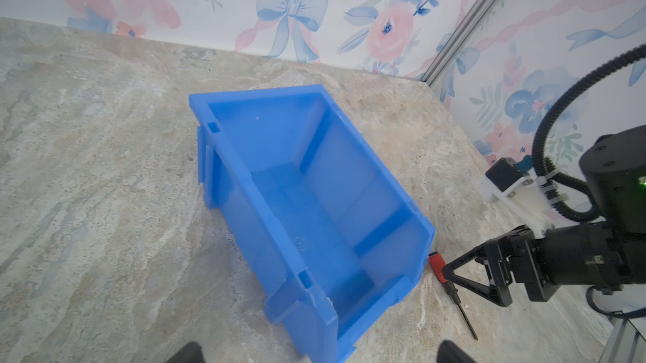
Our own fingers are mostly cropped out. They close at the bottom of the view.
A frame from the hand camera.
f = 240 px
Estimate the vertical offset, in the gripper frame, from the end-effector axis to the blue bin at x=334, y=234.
Down 3.3in.
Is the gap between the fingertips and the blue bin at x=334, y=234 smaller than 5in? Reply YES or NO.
NO.
